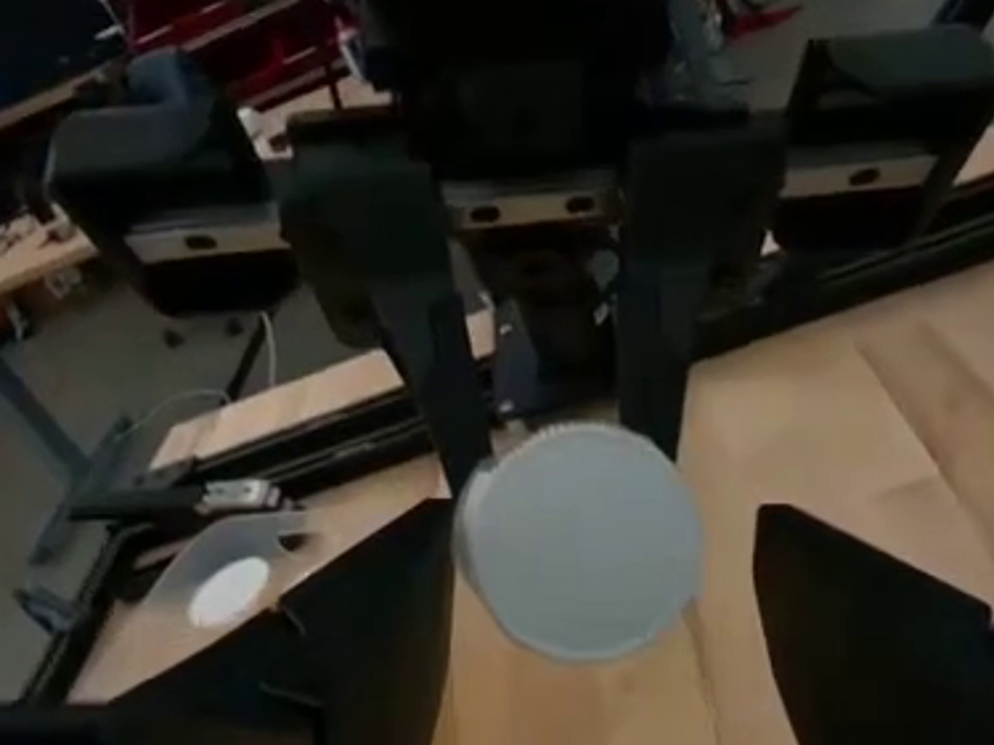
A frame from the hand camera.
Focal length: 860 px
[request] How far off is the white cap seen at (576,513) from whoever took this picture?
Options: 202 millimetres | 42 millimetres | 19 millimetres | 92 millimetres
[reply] 92 millimetres
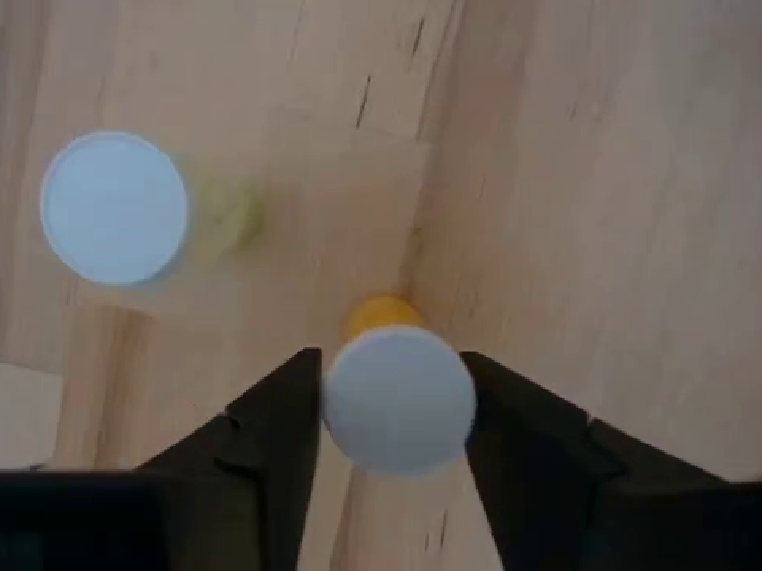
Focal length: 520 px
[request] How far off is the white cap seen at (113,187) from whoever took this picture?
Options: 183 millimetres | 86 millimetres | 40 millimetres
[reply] 86 millimetres
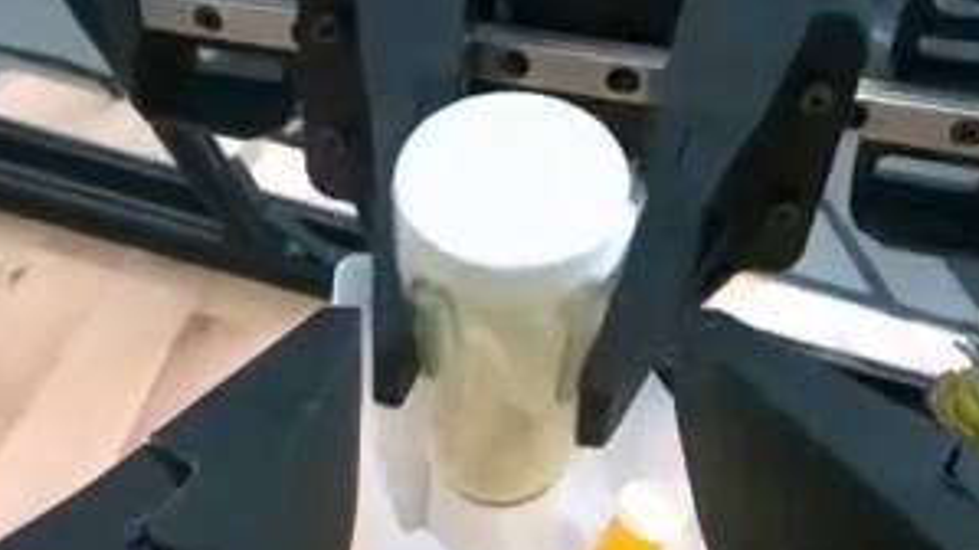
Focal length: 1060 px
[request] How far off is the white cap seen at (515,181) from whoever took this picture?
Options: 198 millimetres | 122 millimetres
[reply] 122 millimetres
